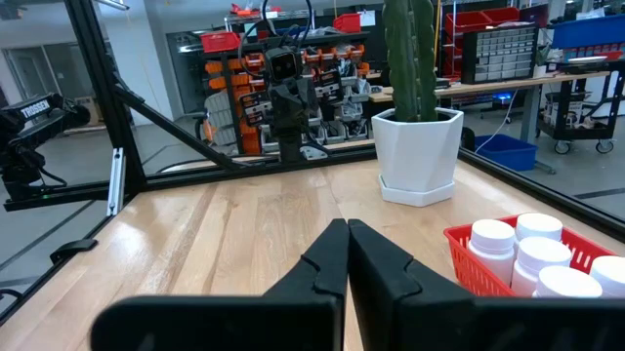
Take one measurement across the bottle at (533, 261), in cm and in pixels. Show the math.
Physical span ≈ 4.9 cm
Edges: (511, 279), (558, 242)
Span in pixels = √((558 - 511)² + (279 - 242)²) = 60 px
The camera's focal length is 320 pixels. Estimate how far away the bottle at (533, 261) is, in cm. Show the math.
Depth = focal length · physical span / span in pixels = 320 · 4.9 / 60 = 26.1 cm
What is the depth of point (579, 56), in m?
2.57
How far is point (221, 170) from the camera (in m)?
0.75
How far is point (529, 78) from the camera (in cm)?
247.1
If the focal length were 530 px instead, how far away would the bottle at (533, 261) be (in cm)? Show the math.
Depth = focal length · physical span / span in pixels = 530 · 4.9 / 60 = 43.3 cm
